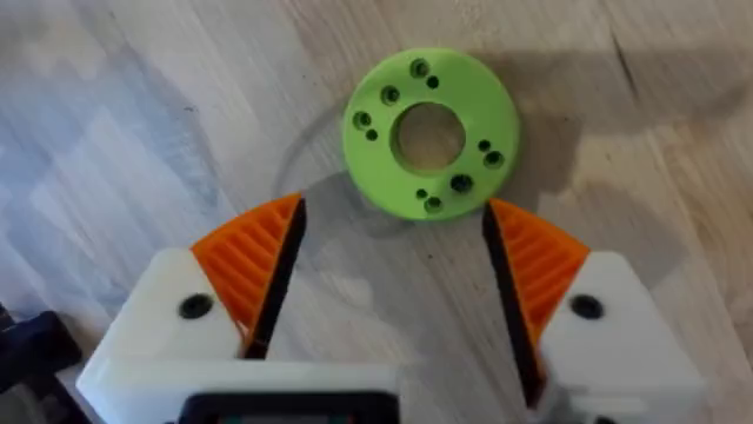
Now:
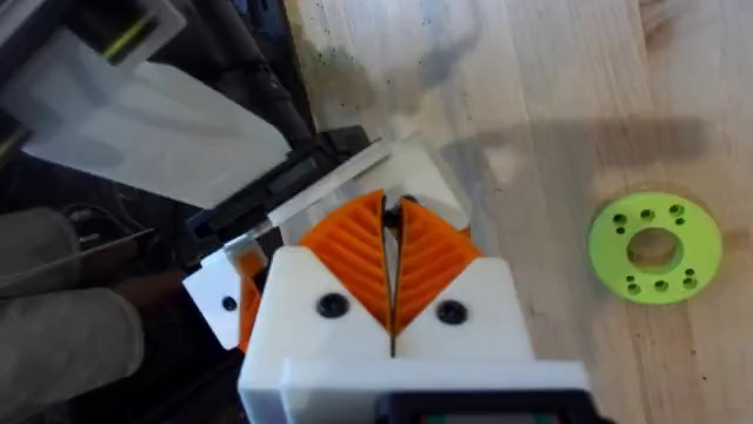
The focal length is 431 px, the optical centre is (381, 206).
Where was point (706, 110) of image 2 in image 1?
out of view
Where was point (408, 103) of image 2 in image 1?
[28, 18]
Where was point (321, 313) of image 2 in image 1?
on the gripper
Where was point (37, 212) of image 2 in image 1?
out of view
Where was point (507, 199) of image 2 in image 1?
[205, 119]
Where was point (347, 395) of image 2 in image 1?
moved
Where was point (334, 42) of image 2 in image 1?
out of view
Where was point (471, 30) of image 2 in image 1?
out of view
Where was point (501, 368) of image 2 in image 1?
on the gripper
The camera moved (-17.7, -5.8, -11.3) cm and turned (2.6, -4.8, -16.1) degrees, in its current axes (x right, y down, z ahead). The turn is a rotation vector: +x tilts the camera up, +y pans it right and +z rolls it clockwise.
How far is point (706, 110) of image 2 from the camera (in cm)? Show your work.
Same point in image 1: out of view, so can't triangulate
Depth: about 32.2 cm
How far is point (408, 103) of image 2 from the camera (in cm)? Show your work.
Same point in image 1: (28, 18)
Lens distortion: small
Corrected for the turn = (28, 18) rotated by (-2.6, 4.8, 16.1) degrees = (148, -28)
Disparity in x = 148 - 408 = -260 px
Pixels from centre = 148 - 381 = -233 px
Depth = (focal length * move right - pixels from centre * move ahead) / disparity = (431 * (-17.7) - (-233) * (-11.3)) / (-260) = (-7628.7 - 2632.9) / (-260) = -10261.6 / (-260) = 39.5 cm
